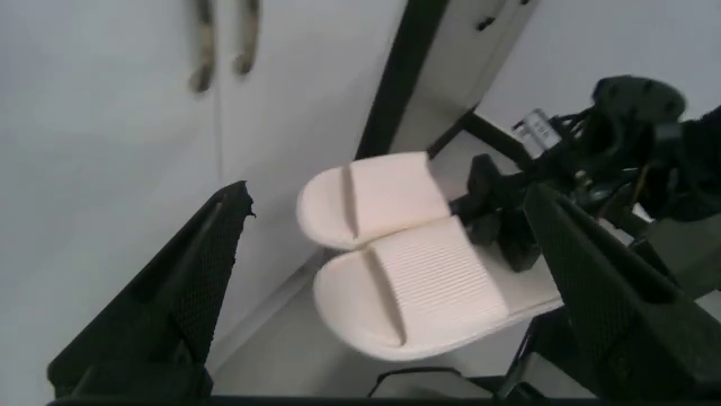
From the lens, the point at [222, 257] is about 105 mm away.
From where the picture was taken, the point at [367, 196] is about 324 mm away.
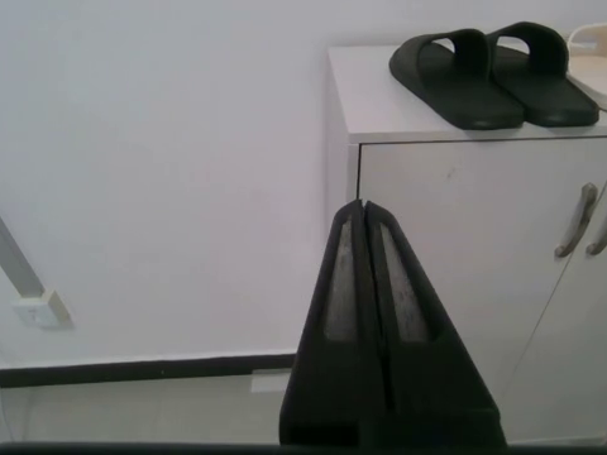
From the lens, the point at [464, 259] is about 410 mm away.
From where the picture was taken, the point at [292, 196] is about 676 mm away.
